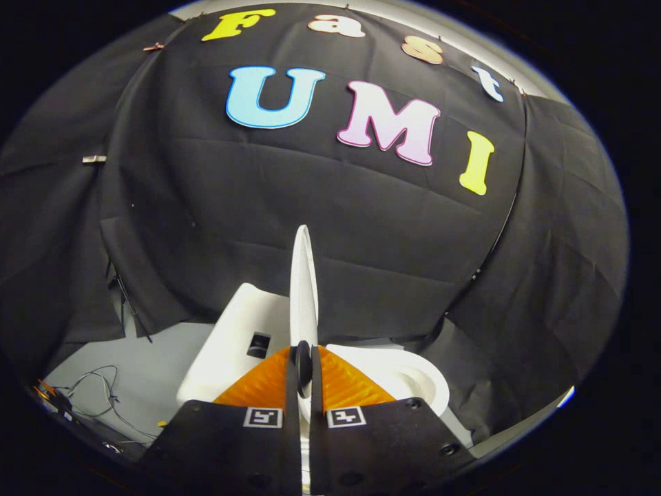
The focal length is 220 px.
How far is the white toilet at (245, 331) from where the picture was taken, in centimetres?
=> 40.3 cm.
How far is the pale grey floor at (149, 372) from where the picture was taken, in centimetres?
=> 60.0 cm.
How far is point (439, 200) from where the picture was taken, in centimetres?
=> 79.6 cm.
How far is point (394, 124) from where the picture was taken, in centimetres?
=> 65.8 cm.
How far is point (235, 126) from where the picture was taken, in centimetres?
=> 62.0 cm.
